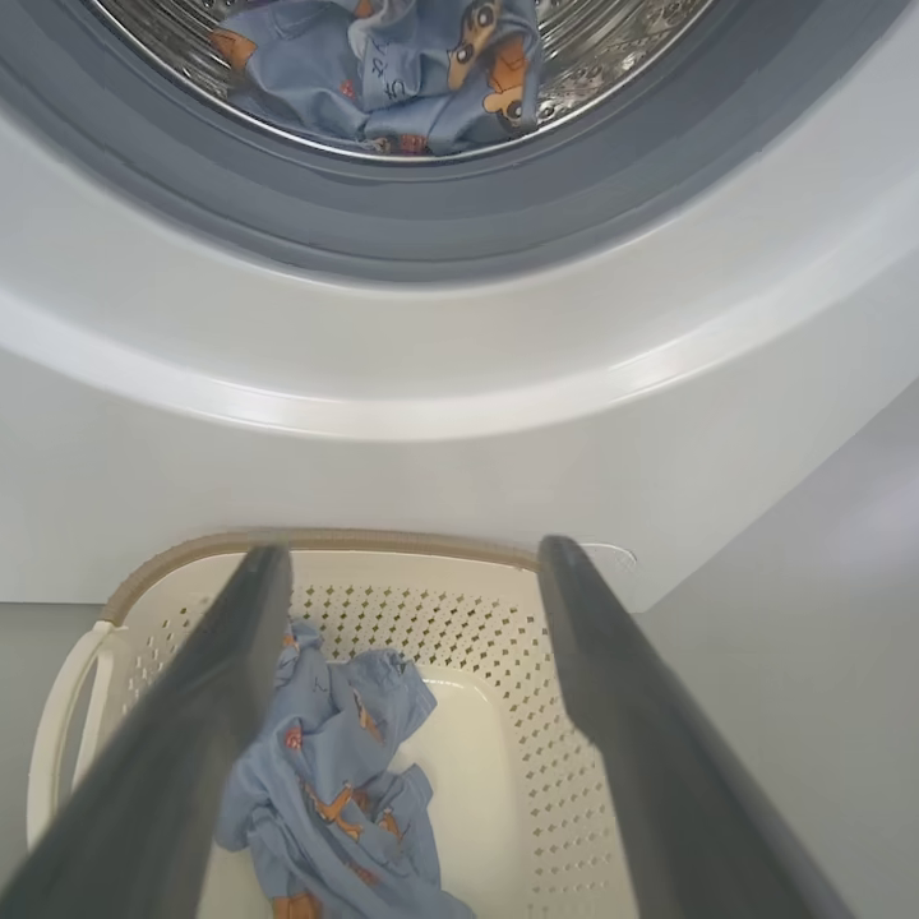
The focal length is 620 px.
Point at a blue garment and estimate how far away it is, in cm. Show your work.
Location: (377, 74)
Endpoints: (243, 77), (536, 77)
Size in the image = 536 − 243 = 293 px
True size ≈ 12.4 cm
Depth = focal length × true size ÷ size in the image = 620 × 12.4 ÷ 293 = 26.2 cm
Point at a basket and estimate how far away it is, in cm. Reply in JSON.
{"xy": [434, 597], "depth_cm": 39.3}
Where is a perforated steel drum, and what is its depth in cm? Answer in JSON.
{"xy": [604, 36], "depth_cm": 25.7}
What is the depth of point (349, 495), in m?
0.33
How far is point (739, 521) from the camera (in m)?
0.41
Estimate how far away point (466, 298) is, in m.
0.26
